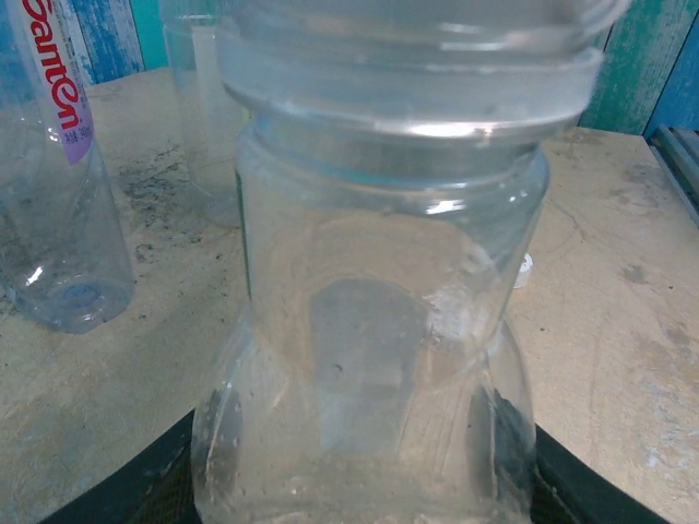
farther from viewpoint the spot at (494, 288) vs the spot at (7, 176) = spot at (494, 288)
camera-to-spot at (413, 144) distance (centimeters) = 34.6
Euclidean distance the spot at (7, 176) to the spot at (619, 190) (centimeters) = 43.1
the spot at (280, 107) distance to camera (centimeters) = 28.8
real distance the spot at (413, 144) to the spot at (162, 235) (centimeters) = 20.3
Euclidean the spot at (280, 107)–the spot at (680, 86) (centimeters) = 52.7
